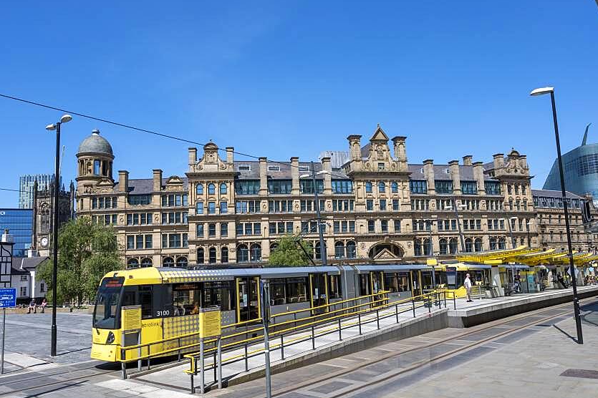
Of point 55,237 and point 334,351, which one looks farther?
point 55,237

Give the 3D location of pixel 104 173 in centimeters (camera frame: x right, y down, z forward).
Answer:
(-3219, -420, 7903)

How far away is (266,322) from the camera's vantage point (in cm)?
908

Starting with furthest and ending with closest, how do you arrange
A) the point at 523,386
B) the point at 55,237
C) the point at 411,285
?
the point at 411,285, the point at 55,237, the point at 523,386

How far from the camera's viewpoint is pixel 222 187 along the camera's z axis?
67.5 m

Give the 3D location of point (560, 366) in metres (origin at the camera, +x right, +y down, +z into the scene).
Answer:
(8.36, 5.37, 15.03)

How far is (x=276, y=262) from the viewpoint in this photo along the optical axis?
5480 cm

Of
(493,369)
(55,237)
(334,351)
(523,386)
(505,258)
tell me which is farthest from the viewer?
(505,258)

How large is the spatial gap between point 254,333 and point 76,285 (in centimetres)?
3722

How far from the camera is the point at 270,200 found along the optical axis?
69.4 m

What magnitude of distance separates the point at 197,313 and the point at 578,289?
162 ft

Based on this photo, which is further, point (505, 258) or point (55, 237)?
point (505, 258)

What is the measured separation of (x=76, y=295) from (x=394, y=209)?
1770 inches

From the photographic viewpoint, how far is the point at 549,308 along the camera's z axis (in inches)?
1483

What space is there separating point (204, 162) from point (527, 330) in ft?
170

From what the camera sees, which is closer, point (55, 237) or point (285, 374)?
point (285, 374)

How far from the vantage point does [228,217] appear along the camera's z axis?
66.7 m

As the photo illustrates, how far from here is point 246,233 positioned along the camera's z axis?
6754 centimetres

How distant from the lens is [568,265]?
59899mm

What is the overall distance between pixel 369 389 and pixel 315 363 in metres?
4.45

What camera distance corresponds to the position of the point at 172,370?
1649cm

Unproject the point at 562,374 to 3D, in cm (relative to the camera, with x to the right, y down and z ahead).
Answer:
(786, 522, 1401)

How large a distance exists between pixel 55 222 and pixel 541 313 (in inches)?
1229
